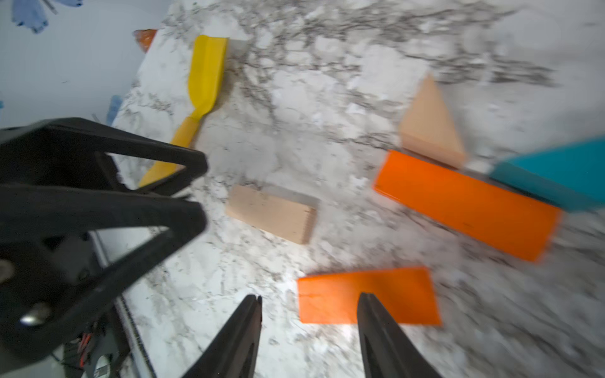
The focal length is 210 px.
With the gripper as reference, the yellow toy shovel located at (204, 75) sits to the left.
As far as I can tell, the yellow toy shovel located at (204, 75) is 247 mm from the camera.
The side offset from the fingertips to the small tan wooden block located at (286, 218) works out to 14 mm left.
